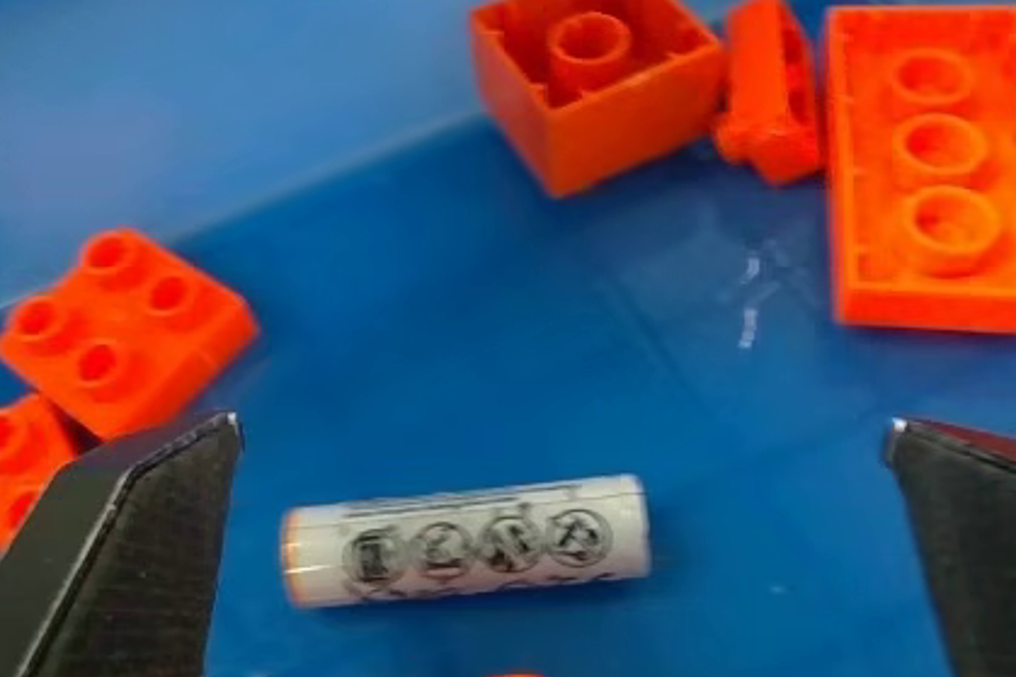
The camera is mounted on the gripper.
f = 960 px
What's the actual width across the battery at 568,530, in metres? approximately 0.013 metres
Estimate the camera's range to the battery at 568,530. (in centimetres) approximately 12.7 centimetres
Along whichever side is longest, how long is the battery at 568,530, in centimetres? approximately 4.9 centimetres
